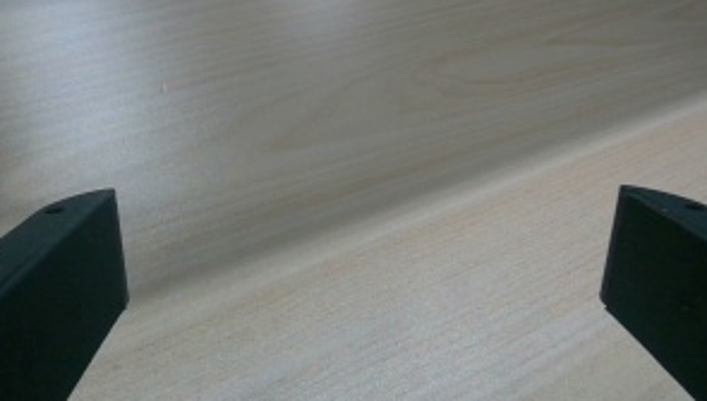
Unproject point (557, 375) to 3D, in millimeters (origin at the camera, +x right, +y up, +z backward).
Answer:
(46, -40, -125)

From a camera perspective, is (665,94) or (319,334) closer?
(319,334)

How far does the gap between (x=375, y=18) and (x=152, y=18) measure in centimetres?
10.2

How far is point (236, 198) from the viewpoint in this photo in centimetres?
15.2

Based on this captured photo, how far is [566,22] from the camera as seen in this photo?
256mm

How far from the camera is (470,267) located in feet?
0.47

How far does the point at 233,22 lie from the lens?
0.736 feet

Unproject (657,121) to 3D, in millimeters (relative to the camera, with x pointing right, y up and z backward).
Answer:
(116, 31, -204)

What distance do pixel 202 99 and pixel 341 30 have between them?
78 mm

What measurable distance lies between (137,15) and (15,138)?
8.8 cm

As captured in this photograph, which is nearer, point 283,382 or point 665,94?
point 283,382

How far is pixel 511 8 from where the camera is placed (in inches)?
10.27

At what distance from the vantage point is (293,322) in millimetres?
126

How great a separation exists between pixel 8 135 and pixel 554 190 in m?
0.18

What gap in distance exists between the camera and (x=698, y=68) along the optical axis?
0.24 metres

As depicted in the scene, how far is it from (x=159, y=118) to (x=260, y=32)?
71 millimetres

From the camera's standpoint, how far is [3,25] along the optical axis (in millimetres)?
204

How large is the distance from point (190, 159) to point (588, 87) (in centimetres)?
16.2

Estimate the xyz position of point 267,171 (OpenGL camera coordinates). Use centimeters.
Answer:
(-2.7, 0.9, -16.2)

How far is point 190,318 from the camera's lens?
124 mm

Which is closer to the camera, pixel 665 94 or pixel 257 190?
pixel 257 190
